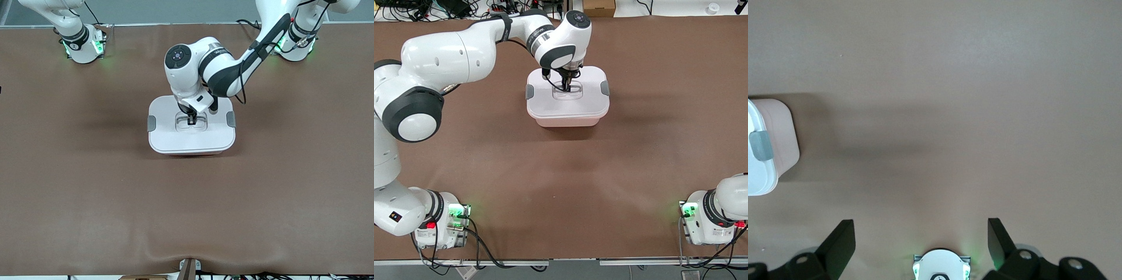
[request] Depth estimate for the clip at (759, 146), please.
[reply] about 47.8 cm
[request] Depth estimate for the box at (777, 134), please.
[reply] about 53.2 cm
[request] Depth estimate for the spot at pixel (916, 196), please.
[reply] about 67.5 cm
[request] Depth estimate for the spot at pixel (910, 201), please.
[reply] about 68.1 cm
